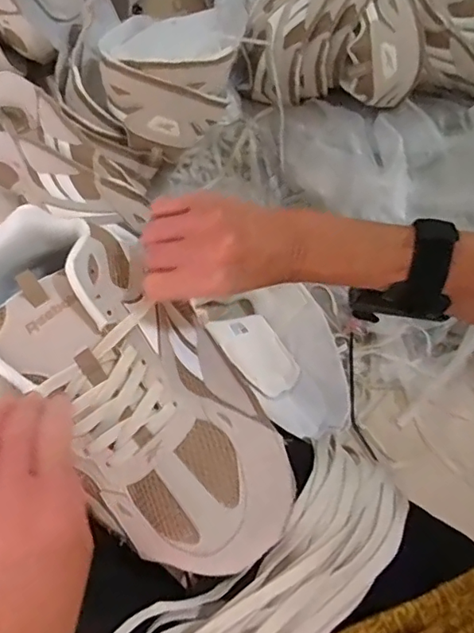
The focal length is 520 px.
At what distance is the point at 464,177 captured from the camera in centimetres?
67.5

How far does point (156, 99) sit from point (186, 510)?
0.476 m

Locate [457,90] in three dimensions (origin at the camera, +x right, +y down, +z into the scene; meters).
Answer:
(0.302, -0.312, 0.702)

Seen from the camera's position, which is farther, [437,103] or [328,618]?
[437,103]

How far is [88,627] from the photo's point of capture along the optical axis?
31.9cm

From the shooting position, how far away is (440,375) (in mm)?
735

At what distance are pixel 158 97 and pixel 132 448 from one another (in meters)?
0.441

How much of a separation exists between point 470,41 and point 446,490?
1.914 feet

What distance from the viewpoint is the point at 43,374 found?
313 millimetres

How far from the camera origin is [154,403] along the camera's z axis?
1.070 ft

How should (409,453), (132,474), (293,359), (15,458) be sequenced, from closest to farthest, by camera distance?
(15,458) → (132,474) → (293,359) → (409,453)

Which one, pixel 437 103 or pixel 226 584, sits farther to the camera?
pixel 437 103

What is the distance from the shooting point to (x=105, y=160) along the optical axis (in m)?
0.602

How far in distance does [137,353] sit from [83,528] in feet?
0.343

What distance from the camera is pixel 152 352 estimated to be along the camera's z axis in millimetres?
334

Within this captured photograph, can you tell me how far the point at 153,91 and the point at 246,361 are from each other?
0.349 m

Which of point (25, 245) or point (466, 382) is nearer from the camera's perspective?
point (25, 245)

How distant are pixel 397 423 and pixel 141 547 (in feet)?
1.569

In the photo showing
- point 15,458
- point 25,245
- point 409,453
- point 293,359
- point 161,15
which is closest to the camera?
point 15,458

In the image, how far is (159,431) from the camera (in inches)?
12.67

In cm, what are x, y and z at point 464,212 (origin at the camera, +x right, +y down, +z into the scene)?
(30.3, -14.0, 70.1)

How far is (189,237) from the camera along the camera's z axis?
30.9 centimetres

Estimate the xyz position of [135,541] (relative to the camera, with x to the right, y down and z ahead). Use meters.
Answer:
(-0.065, 0.141, 0.338)
